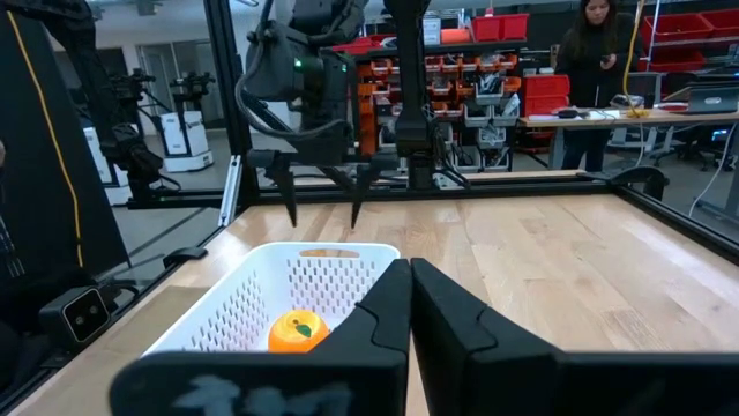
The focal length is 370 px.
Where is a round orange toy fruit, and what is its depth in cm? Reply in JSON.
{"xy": [298, 331], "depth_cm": 30.3}
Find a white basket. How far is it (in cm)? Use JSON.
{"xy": [283, 281], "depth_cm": 38.7}
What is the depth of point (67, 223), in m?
1.876
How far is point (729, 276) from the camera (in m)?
0.414
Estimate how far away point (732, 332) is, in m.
0.334
